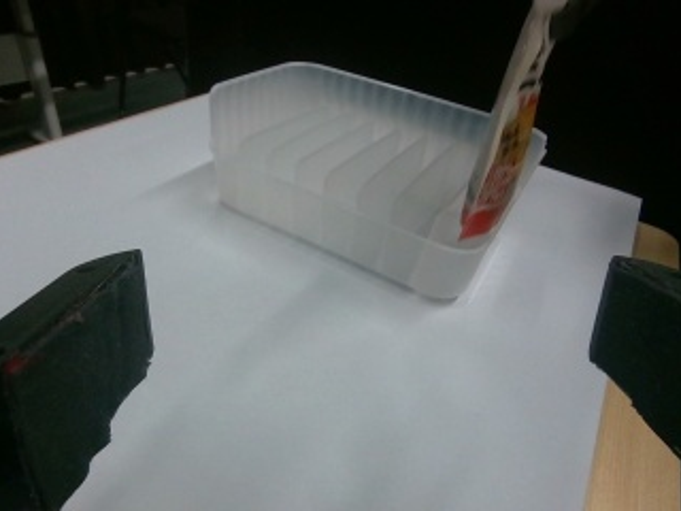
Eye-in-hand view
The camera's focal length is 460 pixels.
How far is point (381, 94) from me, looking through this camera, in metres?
0.41m
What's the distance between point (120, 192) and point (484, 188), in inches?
11in
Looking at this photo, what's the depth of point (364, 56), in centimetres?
113cm
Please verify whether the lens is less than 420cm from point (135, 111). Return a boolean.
true
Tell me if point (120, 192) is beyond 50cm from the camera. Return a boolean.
false
